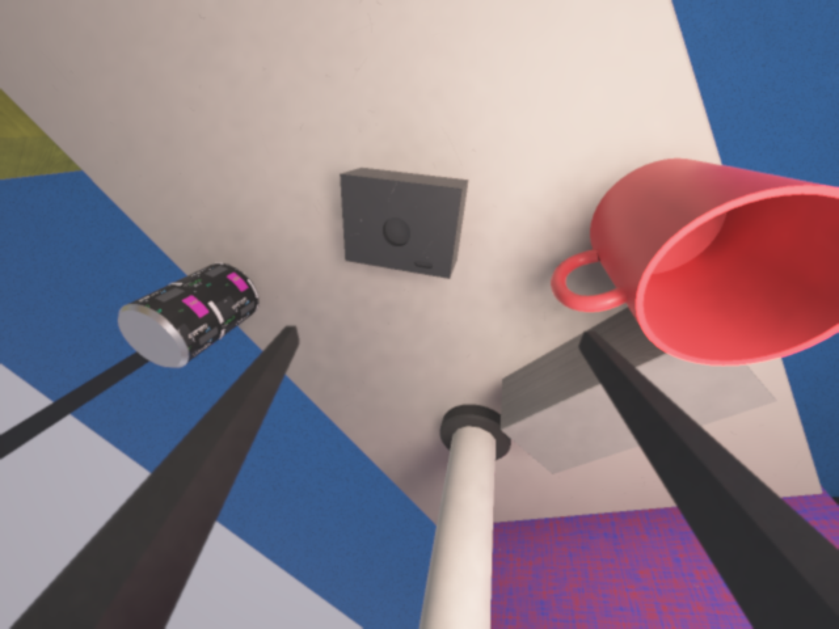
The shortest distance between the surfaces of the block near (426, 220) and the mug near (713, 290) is 7.6 cm.
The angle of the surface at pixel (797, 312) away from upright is 0 deg.
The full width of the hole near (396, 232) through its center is 2.4 cm.
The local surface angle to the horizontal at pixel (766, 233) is 90 deg.
